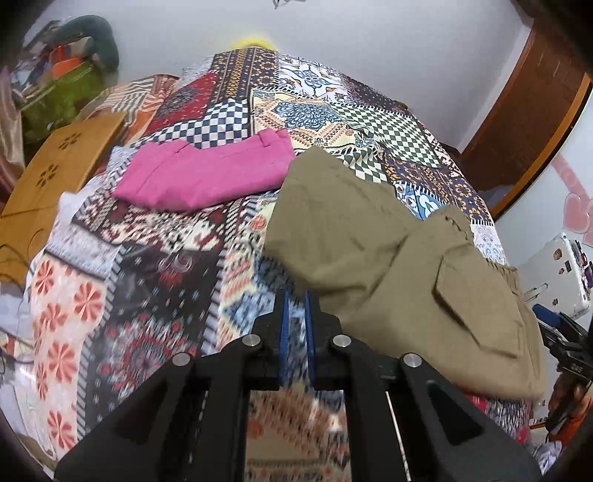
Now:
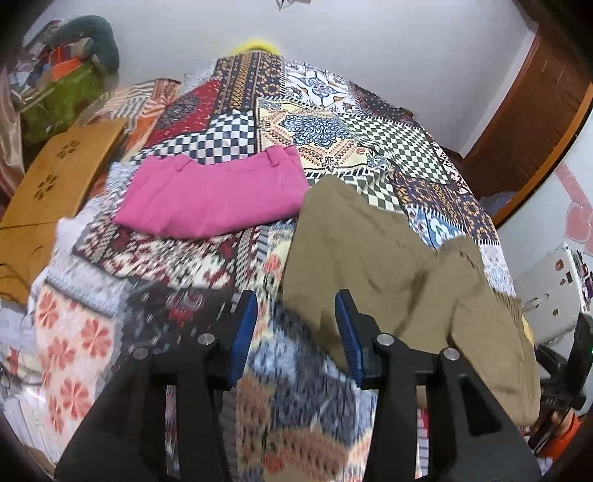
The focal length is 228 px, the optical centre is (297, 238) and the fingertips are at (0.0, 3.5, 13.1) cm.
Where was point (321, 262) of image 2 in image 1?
[304, 221]
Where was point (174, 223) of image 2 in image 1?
[169, 195]
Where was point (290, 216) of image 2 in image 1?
[278, 187]
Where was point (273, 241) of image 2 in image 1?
[261, 207]
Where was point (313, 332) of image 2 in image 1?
[297, 285]
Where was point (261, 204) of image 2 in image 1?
[251, 178]
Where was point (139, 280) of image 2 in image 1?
[133, 245]
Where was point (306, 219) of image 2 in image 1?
[290, 184]
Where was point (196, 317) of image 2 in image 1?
[185, 278]
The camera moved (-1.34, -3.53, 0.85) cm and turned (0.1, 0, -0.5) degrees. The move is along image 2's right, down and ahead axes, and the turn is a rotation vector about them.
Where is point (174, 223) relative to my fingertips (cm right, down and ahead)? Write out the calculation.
Match in image 1: (169, 195)
Lens distortion: too large to triangulate
Depth by eye ≈ 23.5 cm
Right of the camera ≈ -14.2 cm
Down from the camera ≈ -1.8 cm
Offset = (right, down, depth) − fingertips = (-14.2, -1.8, 23.5) − (0.0, 3.5, 13.1) = (-14.2, -5.3, 10.4) cm
Would closing now pinch that exact spot? no
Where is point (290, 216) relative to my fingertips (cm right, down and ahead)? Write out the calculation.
Match in image 1: (278, 187)
Lens distortion: small
Without the rotation = (278, 187) rotated by (-0.1, 0, 0.5) degrees = (278, 187)
Parallax in y = 187 − 216 = -29 px
Pixels from centre = 187 − 238 = -51 px
Depth = (focal length × move down − pixels from centre × move ahead) / parallax = (228 × (-3.53) − (-51) × 0.85) / (-29) = (-804.84 − (-43.35)) / (-29) = -761.49 / (-29) = 26.3 cm
Right of the camera = (x − centre x) × depth / focal length = (290 − 297) × 26.3 / 228 = -0.8 cm
Down from the camera = (y − centre y) × depth / focal length = (216 − 238) × 26.3 / 228 = -2.5 cm
Offset = (right, down, depth) − fingertips = (-0.8, -2.5, 26.3) − (0.0, 3.5, 13.1) = (-0.8, -6.0, 13.2) cm
Would closing now pinch that exact spot? no
